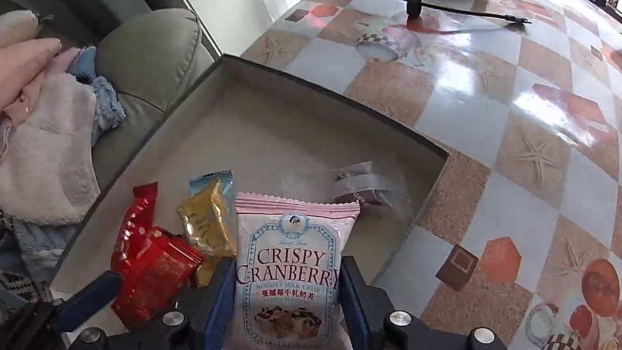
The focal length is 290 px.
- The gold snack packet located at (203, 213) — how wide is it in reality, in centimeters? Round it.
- 3 centimeters
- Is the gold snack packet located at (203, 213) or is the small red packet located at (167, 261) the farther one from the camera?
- the gold snack packet
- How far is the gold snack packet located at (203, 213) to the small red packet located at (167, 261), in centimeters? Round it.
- 4 centimeters
